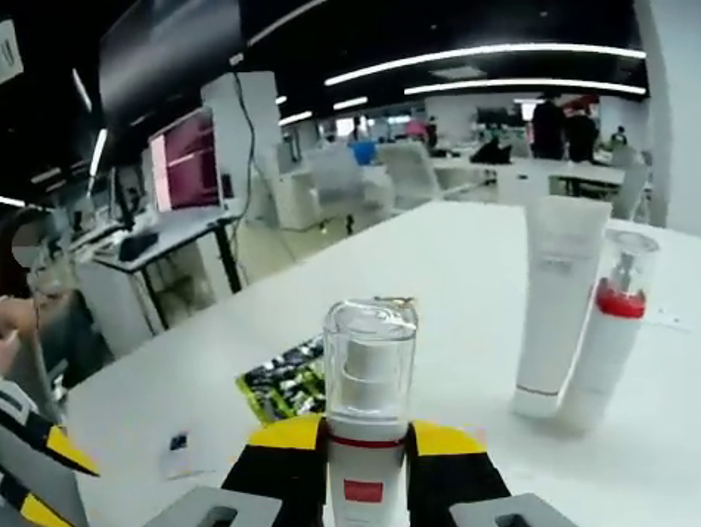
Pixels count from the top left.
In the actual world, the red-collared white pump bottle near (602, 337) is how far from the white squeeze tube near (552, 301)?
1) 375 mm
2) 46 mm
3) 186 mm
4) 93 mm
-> 2)
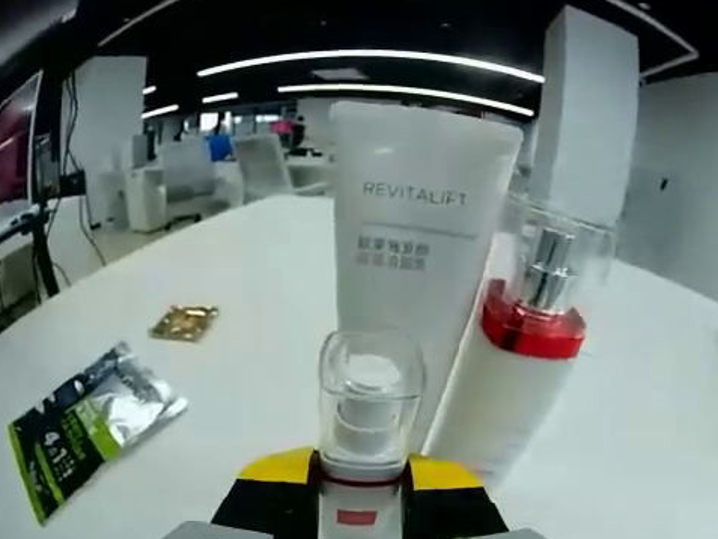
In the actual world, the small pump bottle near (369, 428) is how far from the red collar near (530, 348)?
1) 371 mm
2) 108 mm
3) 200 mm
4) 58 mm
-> 4)
